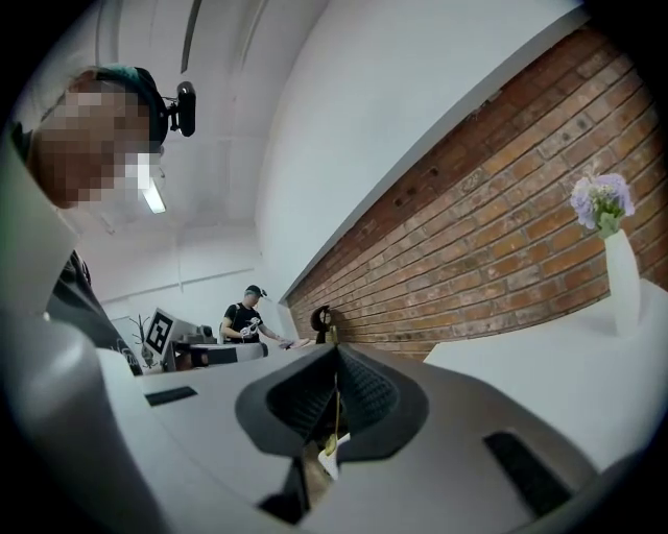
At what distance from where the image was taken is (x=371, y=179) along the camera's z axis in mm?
571

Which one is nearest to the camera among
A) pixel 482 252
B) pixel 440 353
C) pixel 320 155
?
pixel 482 252

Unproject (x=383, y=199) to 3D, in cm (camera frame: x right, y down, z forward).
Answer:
(23.1, -32.2, 70.7)

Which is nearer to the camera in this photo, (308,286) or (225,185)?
(308,286)

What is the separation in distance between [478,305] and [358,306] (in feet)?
2.257

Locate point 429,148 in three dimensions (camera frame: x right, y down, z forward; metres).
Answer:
(0.330, -0.415, 0.429)

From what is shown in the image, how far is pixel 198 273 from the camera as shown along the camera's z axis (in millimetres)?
2199

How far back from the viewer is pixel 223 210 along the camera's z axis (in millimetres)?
2398

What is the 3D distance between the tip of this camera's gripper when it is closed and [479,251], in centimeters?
59.2

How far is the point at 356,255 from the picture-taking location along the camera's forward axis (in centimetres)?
94.4

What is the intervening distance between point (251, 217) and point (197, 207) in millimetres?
1031

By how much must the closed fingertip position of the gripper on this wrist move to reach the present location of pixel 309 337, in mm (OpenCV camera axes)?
(-347, 914, 1918)

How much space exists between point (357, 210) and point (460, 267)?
492mm

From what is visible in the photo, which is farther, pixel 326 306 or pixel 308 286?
pixel 308 286

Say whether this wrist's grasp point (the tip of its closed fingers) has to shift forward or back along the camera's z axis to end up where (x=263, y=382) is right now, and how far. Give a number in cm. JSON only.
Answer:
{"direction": "back", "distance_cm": 5.7}

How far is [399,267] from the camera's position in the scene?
70.9 centimetres

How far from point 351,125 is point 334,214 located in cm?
44.1

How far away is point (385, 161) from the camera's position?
1.625 feet

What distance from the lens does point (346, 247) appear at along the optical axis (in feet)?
3.328

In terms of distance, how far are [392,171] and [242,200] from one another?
2.758 meters

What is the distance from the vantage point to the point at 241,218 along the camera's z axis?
279.5cm

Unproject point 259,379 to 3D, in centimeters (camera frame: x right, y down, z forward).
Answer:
(-3.0, 4.4, 5.0)

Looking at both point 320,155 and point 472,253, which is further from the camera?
point 320,155

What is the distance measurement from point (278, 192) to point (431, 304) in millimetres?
1653

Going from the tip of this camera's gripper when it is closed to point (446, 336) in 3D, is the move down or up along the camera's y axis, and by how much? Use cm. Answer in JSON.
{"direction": "down", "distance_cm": 24.1}

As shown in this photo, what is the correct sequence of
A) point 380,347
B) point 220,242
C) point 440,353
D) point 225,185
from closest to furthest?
point 440,353 → point 380,347 → point 225,185 → point 220,242

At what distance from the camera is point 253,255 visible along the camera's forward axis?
2785 millimetres
